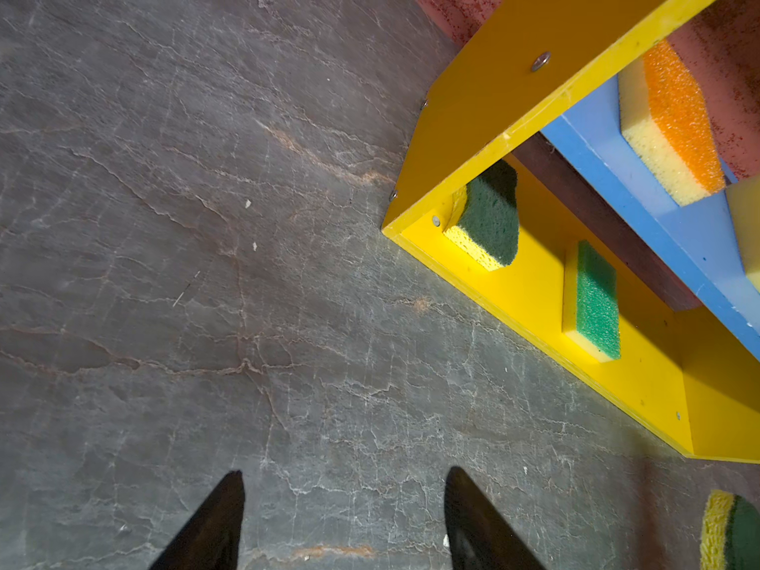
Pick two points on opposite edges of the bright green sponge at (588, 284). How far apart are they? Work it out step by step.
Actual span: about 12.2 cm
Endpoints: (587, 241), (591, 355)
Span in the image = sqrt((591 - 587)^2 + (355 - 241)^2) = 114 px
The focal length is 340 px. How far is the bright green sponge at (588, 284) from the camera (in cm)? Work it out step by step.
Depth = focal length * actual span / span in the image = 340 * 12.2 / 114 = 36.4 cm
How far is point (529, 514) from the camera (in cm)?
28.1
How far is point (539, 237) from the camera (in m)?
0.384
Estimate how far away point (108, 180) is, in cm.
19.3
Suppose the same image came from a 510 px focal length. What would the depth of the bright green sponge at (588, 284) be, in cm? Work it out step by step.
Depth = focal length * actual span / span in the image = 510 * 12.2 / 114 = 54.6 cm
